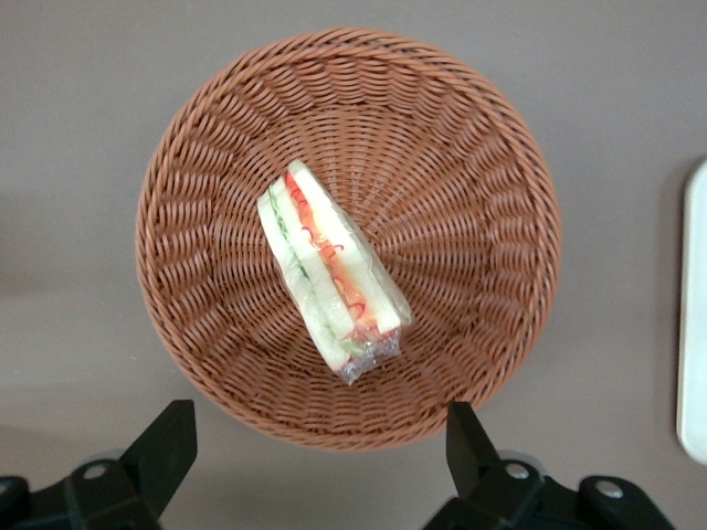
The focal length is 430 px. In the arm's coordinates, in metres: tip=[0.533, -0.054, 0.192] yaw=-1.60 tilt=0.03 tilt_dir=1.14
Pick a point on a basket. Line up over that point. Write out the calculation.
Basket: pixel (411, 138)
Going straight down, the gripper lands at: (336, 348)
Gap right in the image ~ 0.050 m
Gap up in the image ~ 0.125 m
Image right, in the arm's axes = (cos(yaw), sin(yaw)) = (cos(-1.60), sin(-1.60)) = (-0.029, -1.000)
Image up, in the arm's axes = (-sin(yaw), cos(yaw)) = (1.000, -0.029)
Move = gap right * image right + gap up * image up = 0.050 * (-0.029, -1.000) + 0.125 * (1.000, -0.029) = (0.124, -0.054) m
New position = tip + move = (0.533, -0.054) + (0.124, -0.054) = (0.657, -0.108) m
Length of the move = sqrt(0.124**2 + (-0.054)**2) = 0.135 m
Lined up already (within 0.02 m)? 0.135 >= 0.02, so no
